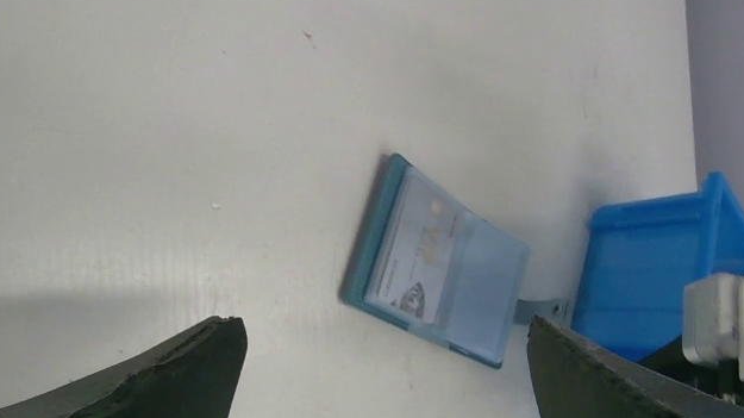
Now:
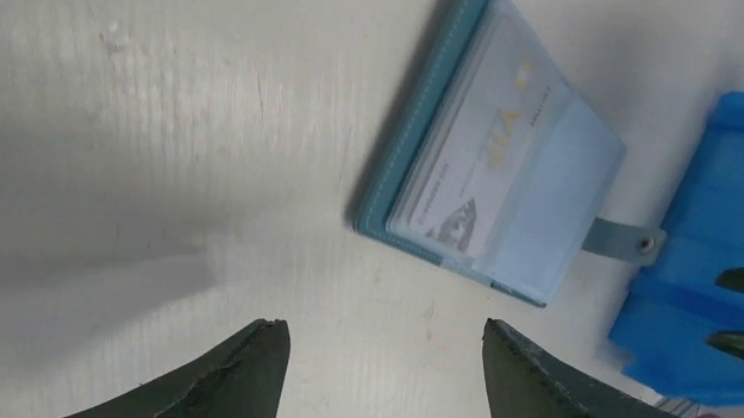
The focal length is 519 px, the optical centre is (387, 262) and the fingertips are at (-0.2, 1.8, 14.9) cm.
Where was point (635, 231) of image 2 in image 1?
[548, 303]
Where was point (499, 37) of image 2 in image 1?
[413, 188]
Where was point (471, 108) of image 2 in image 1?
[405, 228]
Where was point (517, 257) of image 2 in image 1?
[464, 325]
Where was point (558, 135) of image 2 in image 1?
[474, 242]
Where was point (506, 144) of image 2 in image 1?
[435, 248]
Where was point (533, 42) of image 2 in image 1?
[439, 189]
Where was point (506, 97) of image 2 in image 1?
[427, 220]
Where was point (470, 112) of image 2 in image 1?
[405, 230]
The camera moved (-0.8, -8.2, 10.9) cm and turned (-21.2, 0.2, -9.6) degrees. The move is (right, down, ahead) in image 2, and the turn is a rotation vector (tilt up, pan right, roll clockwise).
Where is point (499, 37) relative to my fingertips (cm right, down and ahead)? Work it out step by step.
Same point in image 1: (413, 188)
Lens distortion: small
Corrected for the turn = (413, 188) rotated by (21.2, -0.2, 9.6) degrees = (446, -22)
Parallax in y = -22 - 37 = -59 px
Pixels from centre = -22 - 262 = -284 px
Depth = (focal length * move down - pixels from centre * move ahead) / parallax = (519 * (-8.2) - (-284) * 10.9) / (-59) = (-4255.8 - (-3095.6)) / (-59) = -1160.2 / (-59) = 19.7 cm
Right of the camera = (x - centre x) * depth / focal length = (499 - 387) * 19.7 / 519 = 4.3 cm
Down from the camera = (y - centre y) * depth / focal length = (37 - 262) * 19.7 / 519 = -8.5 cm
From the fingertips = (right, down, depth) - fingertips = (4.3, -8.5, 19.7) - (-0.2, 1.8, 14.9) = (4.5, -10.3, 4.8) cm
Is that point where the fingertips would close? no
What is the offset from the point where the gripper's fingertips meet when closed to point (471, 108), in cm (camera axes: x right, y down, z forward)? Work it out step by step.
Same point in image 1: (405, 228)
Lens distortion: small
Corrected for the turn = (405, 228) rotated by (21.2, -0.2, 9.6) degrees = (428, 25)
Parallax in y = 25 - 108 = -83 px
Pixels from centre = 25 - 262 = -237 px
Depth = (focal length * move down - pixels from centre * move ahead) / parallax = (519 * (-8.2) - (-237) * 10.9) / (-83) = (-4255.8 - (-2583.3)) / (-83) = -1672.5 / (-83) = 20.2 cm
Right of the camera = (x - centre x) * depth / focal length = (471 - 387) * 20.2 / 519 = 3.3 cm
Down from the camera = (y - centre y) * depth / focal length = (108 - 262) * 20.2 / 519 = -6.0 cm
From the fingertips = (right, down, depth) - fingertips = (3.3, -6.0, 20.2) - (-0.2, 1.8, 14.9) = (3.5, -7.8, 5.3) cm
Is that point where the fingertips would close? no
